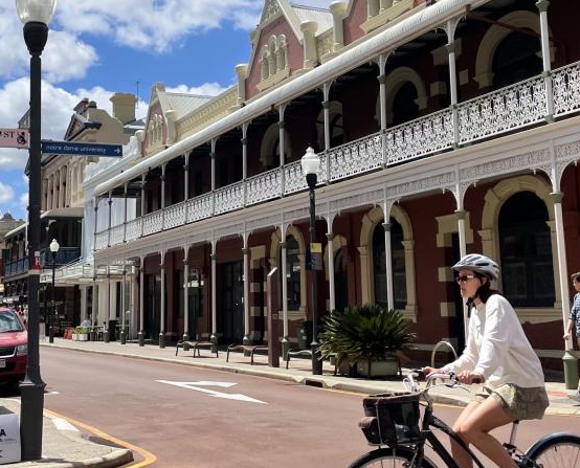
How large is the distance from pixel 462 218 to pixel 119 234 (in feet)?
84.1

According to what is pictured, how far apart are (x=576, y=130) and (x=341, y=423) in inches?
257

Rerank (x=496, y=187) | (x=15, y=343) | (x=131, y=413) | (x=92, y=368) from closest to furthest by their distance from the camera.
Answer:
(x=131, y=413) < (x=15, y=343) < (x=496, y=187) < (x=92, y=368)

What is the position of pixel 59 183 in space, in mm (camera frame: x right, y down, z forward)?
(-15572, -3413, 58436)

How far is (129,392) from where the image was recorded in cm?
1622

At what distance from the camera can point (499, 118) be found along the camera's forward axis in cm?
1610

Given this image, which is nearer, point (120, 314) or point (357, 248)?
point (357, 248)

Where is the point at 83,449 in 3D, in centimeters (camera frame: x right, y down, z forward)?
(-214, 222, 917)

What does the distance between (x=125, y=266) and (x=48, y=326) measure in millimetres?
6324

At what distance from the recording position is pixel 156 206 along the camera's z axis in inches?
1554

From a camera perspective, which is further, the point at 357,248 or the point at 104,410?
the point at 357,248

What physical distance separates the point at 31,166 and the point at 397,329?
1006 cm

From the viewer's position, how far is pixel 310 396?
15.4 m

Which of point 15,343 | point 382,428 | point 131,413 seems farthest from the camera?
point 15,343

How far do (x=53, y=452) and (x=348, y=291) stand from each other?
16055mm

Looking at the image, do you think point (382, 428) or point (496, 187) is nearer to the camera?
point (382, 428)

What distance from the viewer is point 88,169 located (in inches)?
2061

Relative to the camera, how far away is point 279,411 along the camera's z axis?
13.0m

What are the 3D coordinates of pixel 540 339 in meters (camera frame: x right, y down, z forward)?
(5.12, 2.15, 17.83)

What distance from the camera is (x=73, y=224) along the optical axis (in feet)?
176

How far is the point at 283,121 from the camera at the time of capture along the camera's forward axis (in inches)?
923

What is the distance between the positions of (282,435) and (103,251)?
97.5 feet

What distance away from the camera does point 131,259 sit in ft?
124
